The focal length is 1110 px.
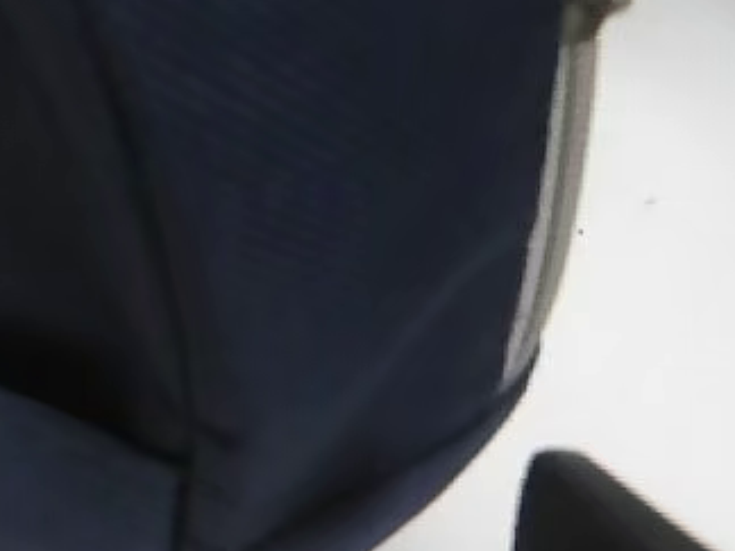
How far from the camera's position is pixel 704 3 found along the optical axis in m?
0.400

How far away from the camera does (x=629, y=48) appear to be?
0.380 meters

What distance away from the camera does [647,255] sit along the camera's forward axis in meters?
0.349

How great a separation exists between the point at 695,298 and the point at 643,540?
0.258 m

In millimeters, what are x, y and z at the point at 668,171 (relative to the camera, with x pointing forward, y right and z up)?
(365, 93, 33)

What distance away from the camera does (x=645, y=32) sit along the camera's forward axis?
1.266 feet

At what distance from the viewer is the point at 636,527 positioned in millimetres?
103

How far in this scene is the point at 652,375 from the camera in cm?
33.1

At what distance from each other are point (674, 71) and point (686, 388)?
112 mm

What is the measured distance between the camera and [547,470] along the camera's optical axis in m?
0.115

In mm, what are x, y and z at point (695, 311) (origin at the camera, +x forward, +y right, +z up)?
(345, 95, -11)

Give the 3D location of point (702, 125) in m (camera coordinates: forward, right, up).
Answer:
(0.377, 0.106, 0.048)

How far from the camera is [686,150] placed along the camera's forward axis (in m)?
0.370

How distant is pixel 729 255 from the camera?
0.357 metres
